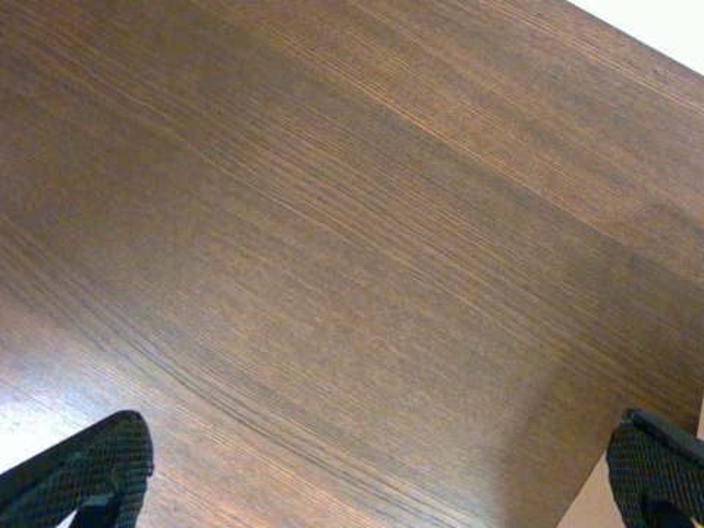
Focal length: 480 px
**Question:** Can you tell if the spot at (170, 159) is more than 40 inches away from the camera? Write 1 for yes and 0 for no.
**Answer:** 0

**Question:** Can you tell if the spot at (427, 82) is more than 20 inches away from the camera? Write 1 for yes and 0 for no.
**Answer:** 0

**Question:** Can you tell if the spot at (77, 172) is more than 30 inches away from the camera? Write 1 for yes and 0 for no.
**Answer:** 0

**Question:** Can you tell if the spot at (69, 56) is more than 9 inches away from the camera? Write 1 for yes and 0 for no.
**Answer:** 1

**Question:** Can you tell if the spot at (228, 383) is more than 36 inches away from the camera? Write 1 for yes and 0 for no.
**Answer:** 0

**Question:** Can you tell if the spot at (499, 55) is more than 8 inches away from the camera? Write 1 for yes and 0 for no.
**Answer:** 1

